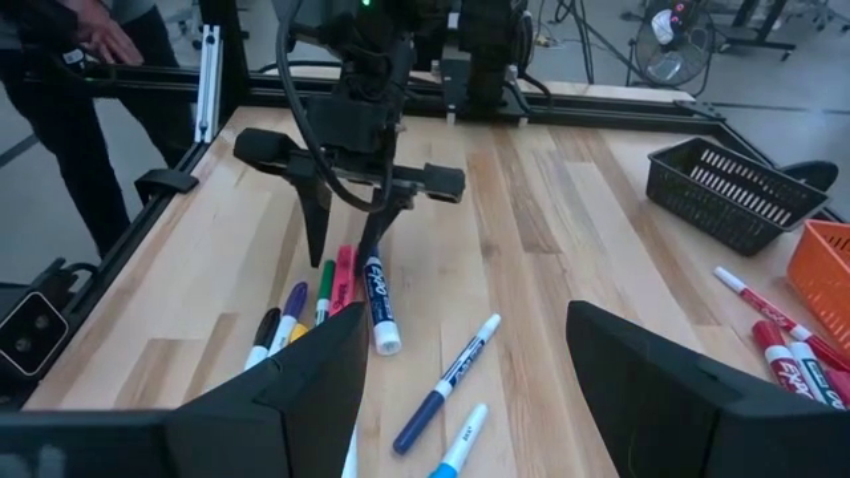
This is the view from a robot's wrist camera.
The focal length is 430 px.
Between the blue marker at column 449, row 379 and the red marker at column 828, row 353, which would max() with key set to pixel x return, the blue marker at column 449, row 379 or the red marker at column 828, row 353?
Answer:
The red marker.
Is the strip of image to the left of the small orange bin at column 818, row 267 wider than the strip to its right?
Answer:
Yes.
If the red marker at column 828, row 353 and the blue marker at column 449, row 379 swapped places, on which side of the blue marker at column 449, row 379 would the red marker at column 828, row 353 then be in the image, left or right?
Answer:
Left.
If one arm comes in from the left edge of the photo and another from the right, which arm is farther from the small orange bin at column 818, row 267, right or left?
Answer:
Left.
